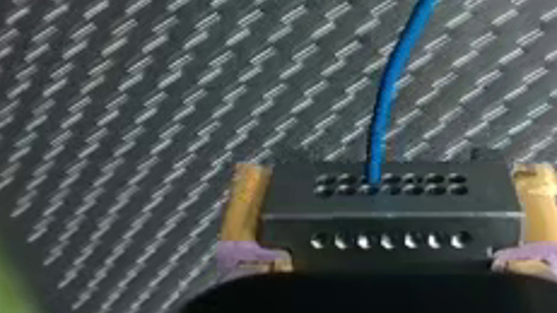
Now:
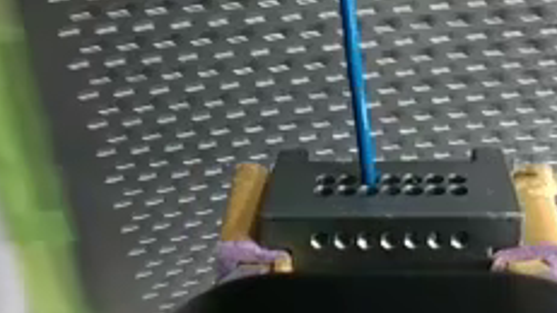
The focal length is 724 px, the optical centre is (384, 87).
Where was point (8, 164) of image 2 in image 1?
out of view
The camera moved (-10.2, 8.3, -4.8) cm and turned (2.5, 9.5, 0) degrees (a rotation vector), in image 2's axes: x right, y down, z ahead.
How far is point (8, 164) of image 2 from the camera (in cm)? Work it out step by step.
Same point in image 1: out of view, so can't triangulate
Depth by eye ~ 43.6 cm
